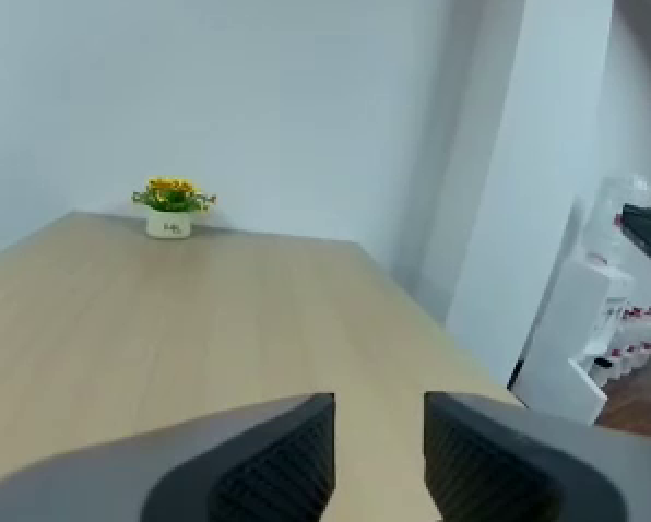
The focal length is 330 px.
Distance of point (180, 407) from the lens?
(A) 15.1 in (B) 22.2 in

(A) 15.1 in

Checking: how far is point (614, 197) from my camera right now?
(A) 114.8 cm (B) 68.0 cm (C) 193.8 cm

(A) 114.8 cm

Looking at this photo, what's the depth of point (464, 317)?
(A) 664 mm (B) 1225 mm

(B) 1225 mm

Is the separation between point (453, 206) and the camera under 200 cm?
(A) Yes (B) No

(A) Yes

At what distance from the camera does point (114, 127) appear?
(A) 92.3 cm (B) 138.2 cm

(A) 92.3 cm

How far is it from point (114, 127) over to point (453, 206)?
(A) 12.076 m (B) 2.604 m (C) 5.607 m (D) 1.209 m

(D) 1.209 m

